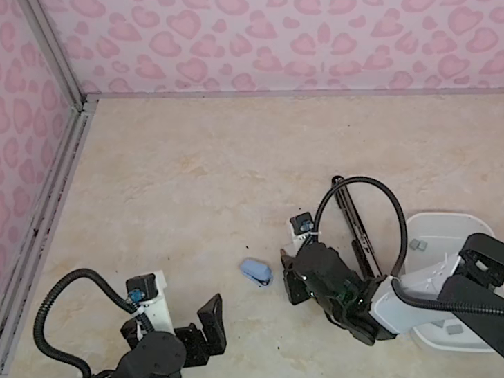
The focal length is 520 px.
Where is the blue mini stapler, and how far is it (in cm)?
(260, 273), 91.5 cm
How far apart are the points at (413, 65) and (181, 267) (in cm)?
68.5
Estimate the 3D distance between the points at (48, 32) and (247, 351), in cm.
77.2
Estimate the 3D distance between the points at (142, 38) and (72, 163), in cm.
31.4
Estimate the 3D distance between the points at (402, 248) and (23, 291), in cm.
69.4
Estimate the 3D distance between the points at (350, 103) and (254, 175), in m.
0.295
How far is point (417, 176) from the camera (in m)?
1.083
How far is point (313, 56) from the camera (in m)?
1.186
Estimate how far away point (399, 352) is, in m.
0.857
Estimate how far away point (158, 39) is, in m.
1.146
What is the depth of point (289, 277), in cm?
84.9
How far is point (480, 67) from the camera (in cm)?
121.4
